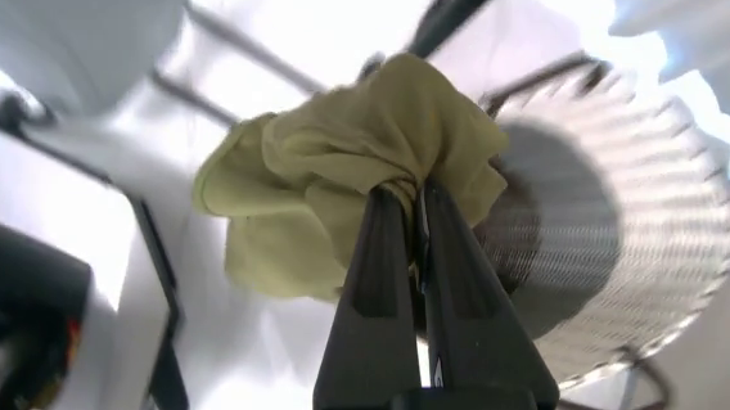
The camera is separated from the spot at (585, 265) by six hundred fifty-three millimetres.
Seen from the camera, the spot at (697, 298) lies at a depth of four hundred seventy-one millimetres.
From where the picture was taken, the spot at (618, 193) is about six hundred four millimetres away.
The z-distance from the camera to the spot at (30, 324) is four hundred sixty millimetres.
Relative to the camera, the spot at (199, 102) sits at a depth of seven hundred fifty-five millimetres.
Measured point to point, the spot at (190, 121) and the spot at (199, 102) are forty millimetres apart.
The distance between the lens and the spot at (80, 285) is four hundred seventy-five millimetres.
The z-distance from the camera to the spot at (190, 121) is seven hundred forty-eight millimetres.
